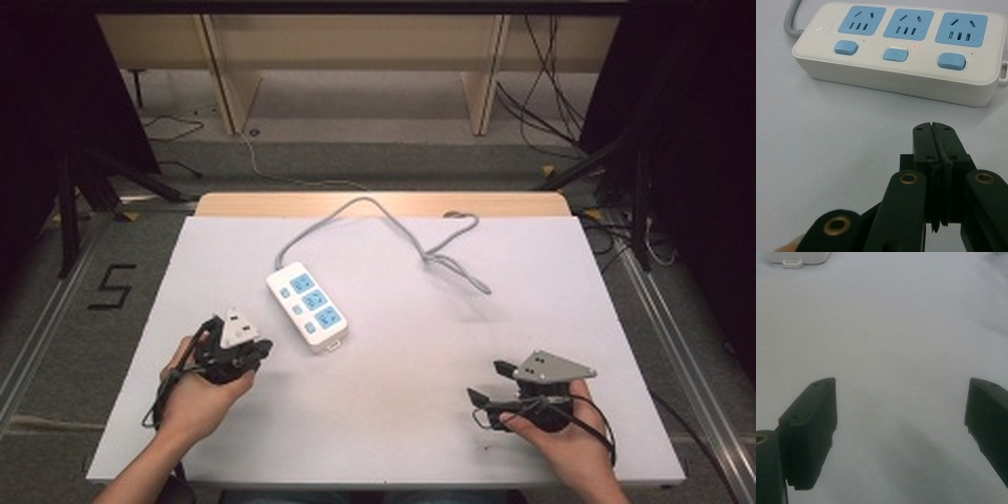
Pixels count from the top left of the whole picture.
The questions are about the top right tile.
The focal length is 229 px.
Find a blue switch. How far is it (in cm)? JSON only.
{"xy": [952, 61], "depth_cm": 15.6}
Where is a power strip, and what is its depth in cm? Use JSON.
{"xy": [903, 48], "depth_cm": 17.2}
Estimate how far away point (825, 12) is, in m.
0.207
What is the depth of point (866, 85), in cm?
19.2
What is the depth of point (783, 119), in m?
0.195
